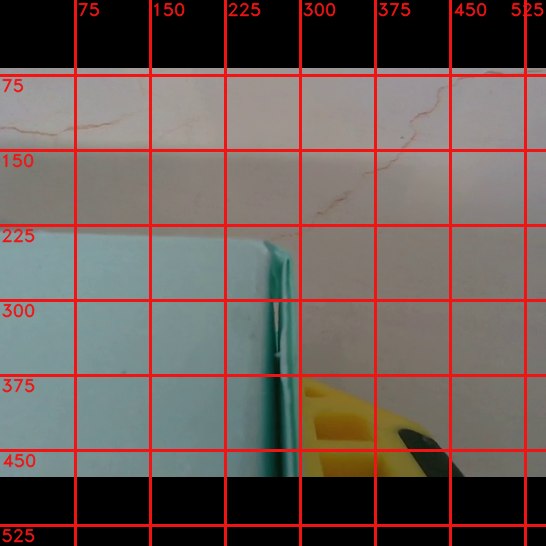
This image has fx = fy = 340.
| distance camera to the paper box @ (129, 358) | 0.042 meters |
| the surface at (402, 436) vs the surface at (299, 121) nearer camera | the surface at (402, 436) |
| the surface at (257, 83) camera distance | 0.168 meters |
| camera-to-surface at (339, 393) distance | 0.079 meters |
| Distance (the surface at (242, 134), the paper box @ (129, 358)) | 0.143 meters |
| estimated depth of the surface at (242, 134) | 0.162 meters |
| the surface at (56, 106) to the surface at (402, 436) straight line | 0.216 meters |
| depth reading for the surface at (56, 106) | 0.177 meters |
